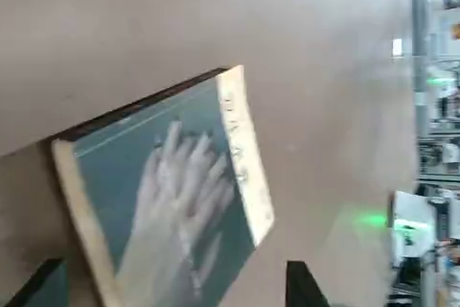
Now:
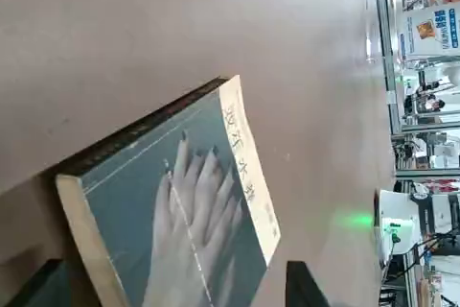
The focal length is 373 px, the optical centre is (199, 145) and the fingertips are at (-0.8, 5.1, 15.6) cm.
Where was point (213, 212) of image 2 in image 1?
[202, 189]
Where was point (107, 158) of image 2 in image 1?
[100, 129]
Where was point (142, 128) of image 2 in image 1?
[137, 106]
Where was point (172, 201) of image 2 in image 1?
[160, 174]
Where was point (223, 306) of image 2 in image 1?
[206, 274]
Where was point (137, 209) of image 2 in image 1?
[124, 176]
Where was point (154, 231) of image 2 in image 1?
[139, 197]
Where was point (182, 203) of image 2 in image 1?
[170, 177]
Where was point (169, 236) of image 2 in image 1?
[154, 203]
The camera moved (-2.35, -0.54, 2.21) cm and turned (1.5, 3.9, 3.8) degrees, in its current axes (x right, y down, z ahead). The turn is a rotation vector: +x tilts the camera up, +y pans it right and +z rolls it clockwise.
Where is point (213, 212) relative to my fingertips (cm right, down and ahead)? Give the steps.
Match in image 1: (202, 189)
Lens distortion: small
Without the rotation = (202, 189) rotated by (-1.5, -3.9, -3.8) degrees = (180, 200)
Disparity in x = 180 - 213 = -33 px
Pixels from centre = 180 - 199 = -19 px
Depth = (focal length × move right - pixels from centre × move ahead) / disparity = (373 × (-2.35) - (-19) × 2.21) / (-33) = (-876.55 - (-41.99)) / (-33) = -834.56 / (-33) = 25.3 cm
Right of the camera = (x - centre x) × depth / focal length = (213 - 199) × 25.3 / 373 = 0.9 cm
Down from the camera = (y - centre y) × depth / focal length = (212 - 145) × 25.3 / 373 = 4.5 cm
Offset = (right, down, depth) - fingertips = (0.9, 4.5, 25.3) - (-0.8, 5.1, 15.6) = (1.7, -0.6, 9.7) cm
Between the fingers? no
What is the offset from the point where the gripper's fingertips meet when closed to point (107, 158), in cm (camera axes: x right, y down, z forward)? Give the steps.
Match in image 1: (100, 129)
Lens distortion: small
Without the rotation = (100, 129) rotated by (-1.5, -3.9, -3.8) degrees = (72, 146)
Disparity in x = 72 - 107 = -35 px
Pixels from centre = 72 - 199 = -127 px
Depth = (focal length × move right - pixels from centre × move ahead) / disparity = (373 × (-2.35) - (-127) × 2.21) / (-35) = (-876.55 - (-280.67)) / (-35) = -595.88 / (-35) = 17.0 cm
Right of the camera = (x - centre x) × depth / focal length = (107 - 199) × 17.0 / 373 = -4.2 cm
Down from the camera = (y - centre y) × depth / focal length = (158 - 145) × 17.0 / 373 = 0.6 cm
Offset = (right, down, depth) - fingertips = (-4.2, 0.6, 17.0) - (-0.8, 5.1, 15.6) = (-3.4, -4.5, 1.4) cm
Between the fingers? no
